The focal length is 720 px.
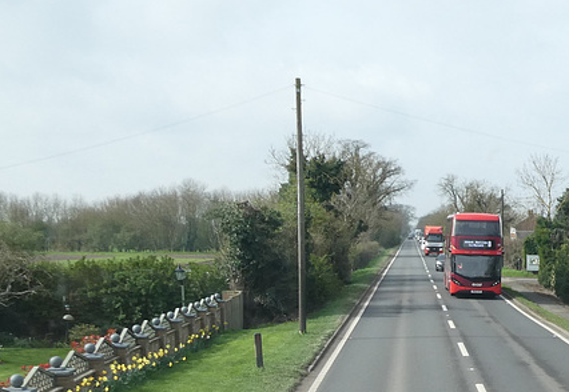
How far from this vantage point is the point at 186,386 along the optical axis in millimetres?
15400

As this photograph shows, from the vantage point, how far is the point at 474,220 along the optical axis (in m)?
37.9

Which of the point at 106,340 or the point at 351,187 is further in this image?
the point at 351,187

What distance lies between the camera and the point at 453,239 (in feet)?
125

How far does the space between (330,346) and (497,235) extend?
59.7ft

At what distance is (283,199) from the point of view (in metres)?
43.0

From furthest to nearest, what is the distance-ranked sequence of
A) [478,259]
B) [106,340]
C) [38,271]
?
[478,259] > [38,271] > [106,340]

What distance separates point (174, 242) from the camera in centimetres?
6148

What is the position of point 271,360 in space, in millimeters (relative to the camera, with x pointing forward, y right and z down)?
(18536, -331, 4228)

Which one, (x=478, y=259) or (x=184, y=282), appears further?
(x=478, y=259)

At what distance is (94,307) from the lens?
3133 centimetres

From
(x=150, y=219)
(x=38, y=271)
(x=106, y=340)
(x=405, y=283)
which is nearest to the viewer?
(x=106, y=340)

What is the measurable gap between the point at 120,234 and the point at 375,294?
2024 centimetres

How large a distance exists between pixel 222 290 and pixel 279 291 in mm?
2724

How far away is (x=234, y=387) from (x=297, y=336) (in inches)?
358

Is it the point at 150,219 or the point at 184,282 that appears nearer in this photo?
the point at 184,282

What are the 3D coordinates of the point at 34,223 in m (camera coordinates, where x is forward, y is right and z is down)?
(35.29, -12.42, 1.36)

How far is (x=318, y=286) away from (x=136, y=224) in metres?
23.9

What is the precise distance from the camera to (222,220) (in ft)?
108

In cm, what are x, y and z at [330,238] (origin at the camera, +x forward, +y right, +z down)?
(4568, 291, 266)

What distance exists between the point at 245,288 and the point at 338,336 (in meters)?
9.99

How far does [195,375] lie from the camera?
55.9ft

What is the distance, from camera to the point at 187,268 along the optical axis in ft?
111
